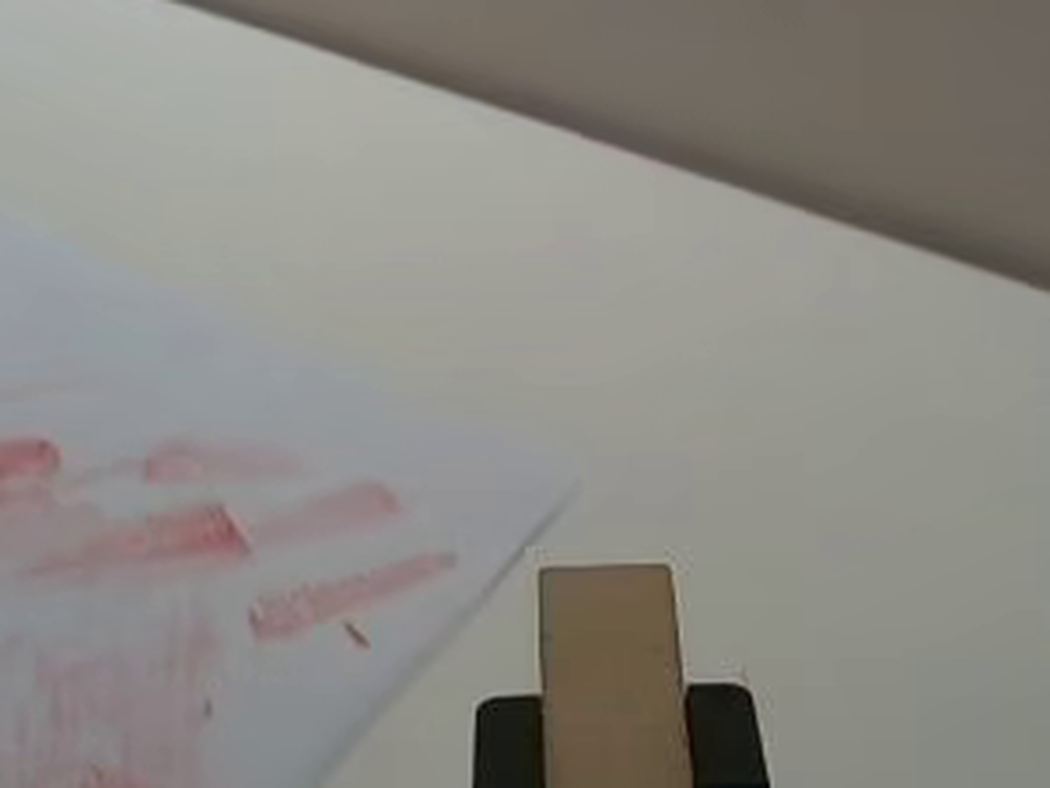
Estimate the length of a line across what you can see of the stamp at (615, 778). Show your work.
Physical size ≈ 1.7 cm
Edge pixels: (545, 782), (696, 775)
Apparent size = √((696 − 545)² + (782 − 775)²) = 151 px
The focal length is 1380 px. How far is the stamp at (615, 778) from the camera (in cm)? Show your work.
Depth = focal length × physical size / apparent size = 1380 × 1.7 / 151 = 15.5 cm
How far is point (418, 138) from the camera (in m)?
0.41
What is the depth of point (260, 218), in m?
0.38
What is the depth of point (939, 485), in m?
0.31
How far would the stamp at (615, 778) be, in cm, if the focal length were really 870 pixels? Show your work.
Depth = focal length × physical size / apparent size = 870 × 1.7 / 151 = 9.8 cm
